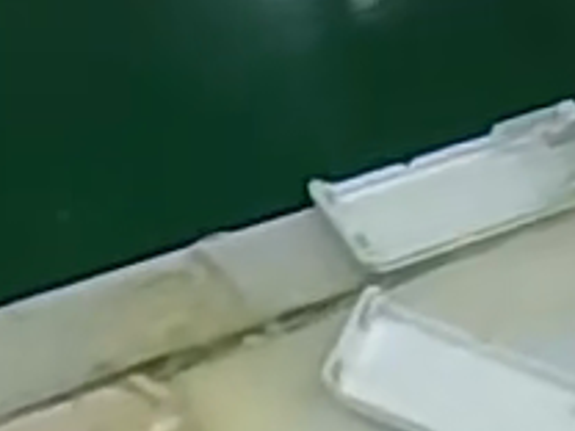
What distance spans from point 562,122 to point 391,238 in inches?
3.26

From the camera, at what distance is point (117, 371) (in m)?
0.52

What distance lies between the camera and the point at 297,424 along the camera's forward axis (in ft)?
1.65

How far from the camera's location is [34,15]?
3.763 ft

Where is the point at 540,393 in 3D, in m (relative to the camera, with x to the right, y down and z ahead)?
(0.074, 0.052, 0.511)

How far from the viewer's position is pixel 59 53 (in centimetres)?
116.1

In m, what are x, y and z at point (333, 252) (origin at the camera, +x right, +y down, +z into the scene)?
(0.015, 0.012, 0.555)

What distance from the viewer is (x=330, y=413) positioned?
1.654ft

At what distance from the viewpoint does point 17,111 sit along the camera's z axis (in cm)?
117.0

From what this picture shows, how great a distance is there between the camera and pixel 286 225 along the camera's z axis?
566 millimetres

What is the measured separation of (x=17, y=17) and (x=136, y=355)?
0.66m

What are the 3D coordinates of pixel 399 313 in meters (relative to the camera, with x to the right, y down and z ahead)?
(0.034, 0.030, 0.524)

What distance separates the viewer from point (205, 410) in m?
0.51

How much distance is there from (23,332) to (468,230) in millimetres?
149

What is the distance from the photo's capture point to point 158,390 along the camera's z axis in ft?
1.68
